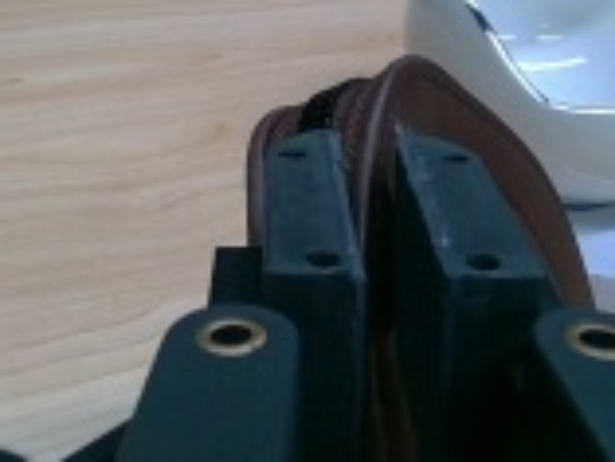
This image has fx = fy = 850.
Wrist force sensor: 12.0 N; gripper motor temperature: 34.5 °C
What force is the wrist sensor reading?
12.0 N

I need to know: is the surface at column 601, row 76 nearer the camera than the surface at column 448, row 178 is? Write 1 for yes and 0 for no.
0

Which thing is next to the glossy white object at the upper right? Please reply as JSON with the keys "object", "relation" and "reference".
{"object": "brown rounded item", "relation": "next to", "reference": "glossy white object"}

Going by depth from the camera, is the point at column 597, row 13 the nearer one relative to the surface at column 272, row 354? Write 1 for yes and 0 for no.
0

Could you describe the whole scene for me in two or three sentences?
Dark gripper jaws reach in from the bottom of the view, right up against a brown item with rounded edges and what looks like a zip. A pale wood-grain surface lies beneath, and a shiny white object is partly visible in the upper right. The picture is a little blurry.

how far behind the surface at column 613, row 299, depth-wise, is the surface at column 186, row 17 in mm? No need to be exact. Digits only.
132

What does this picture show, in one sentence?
It shows a robot's dark gripper at a brown, rounded item that looks like a zipped case, over a light wood-grain surface with a glossy white object nearby.

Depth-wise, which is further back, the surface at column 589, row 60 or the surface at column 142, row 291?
surface at column 589, row 60

